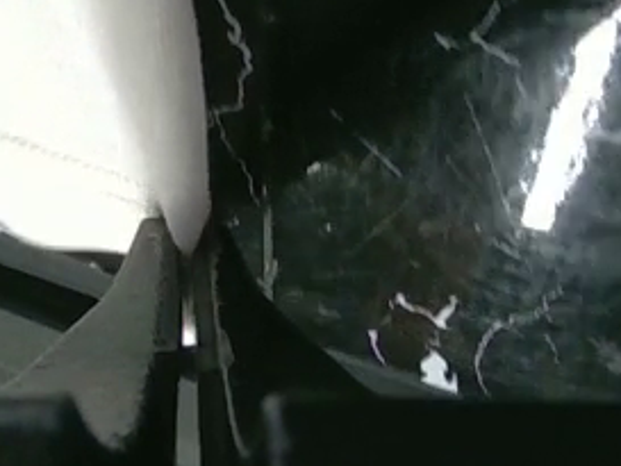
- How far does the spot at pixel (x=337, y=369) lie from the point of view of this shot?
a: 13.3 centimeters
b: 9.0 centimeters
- b
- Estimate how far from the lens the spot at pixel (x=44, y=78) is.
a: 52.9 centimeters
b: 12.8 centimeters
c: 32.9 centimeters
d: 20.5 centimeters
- b
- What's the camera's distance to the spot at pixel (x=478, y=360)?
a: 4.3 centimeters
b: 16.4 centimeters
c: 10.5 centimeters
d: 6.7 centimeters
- b
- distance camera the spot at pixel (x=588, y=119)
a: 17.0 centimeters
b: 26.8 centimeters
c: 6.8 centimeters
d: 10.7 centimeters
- d
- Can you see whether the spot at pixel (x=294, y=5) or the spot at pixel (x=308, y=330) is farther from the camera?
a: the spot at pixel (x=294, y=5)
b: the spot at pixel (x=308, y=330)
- b
